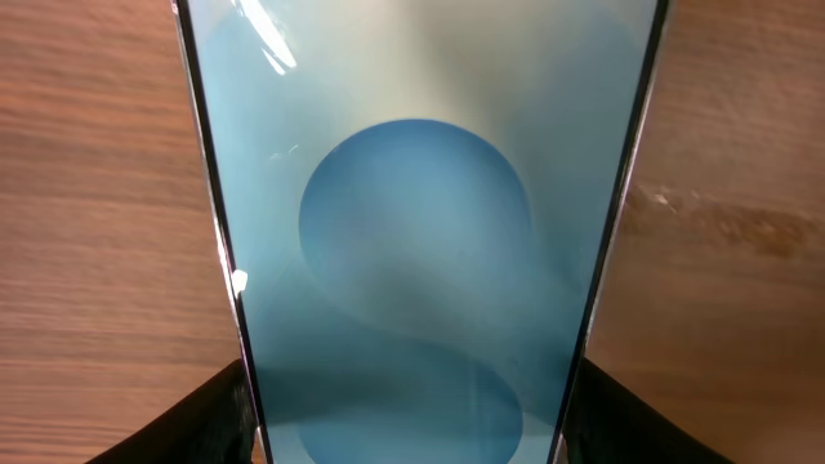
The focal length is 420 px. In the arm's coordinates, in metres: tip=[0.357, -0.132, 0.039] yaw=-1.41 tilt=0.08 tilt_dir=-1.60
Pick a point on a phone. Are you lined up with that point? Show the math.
Phone: pixel (419, 124)
Spot straight below the gripper: (408, 381)
Offset right in the picture ≈ 0.002 m
Offset up in the picture ≈ 0.057 m
Picture right, in the arm's axes = (cos(yaw), sin(yaw)) = (cos(-1.41), sin(-1.41)) = (0.160, -0.987)
Picture up, in the arm's axes = (-sin(yaw), cos(yaw)) = (0.987, 0.160)
Move = offset right · picture right + offset up · picture up = 0.002 · (0.160, -0.987) + 0.057 · (0.987, 0.160) = (0.057, 0.007) m
New position = tip + move = (0.357, -0.132) + (0.057, 0.007) = (0.414, -0.125) m
Distance to move = √(0.057² + 0.007²) = 0.057 m
Lined up (within 0.02 m)? 0.057 ≥ 0.02, so no
